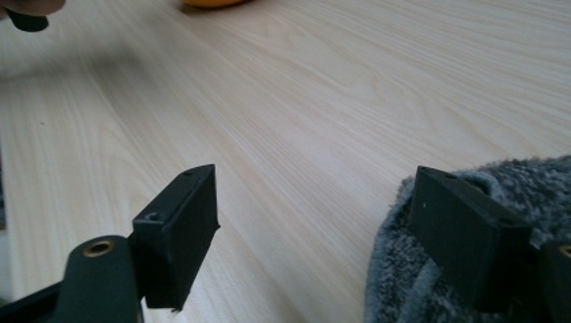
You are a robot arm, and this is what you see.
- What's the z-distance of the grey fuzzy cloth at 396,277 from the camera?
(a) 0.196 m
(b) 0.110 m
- b
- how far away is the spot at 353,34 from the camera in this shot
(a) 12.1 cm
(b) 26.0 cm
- b
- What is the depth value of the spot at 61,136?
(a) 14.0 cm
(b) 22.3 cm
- b
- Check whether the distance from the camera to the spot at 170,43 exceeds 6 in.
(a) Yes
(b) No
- a
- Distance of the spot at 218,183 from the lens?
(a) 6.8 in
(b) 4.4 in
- a
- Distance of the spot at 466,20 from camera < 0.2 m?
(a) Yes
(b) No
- b
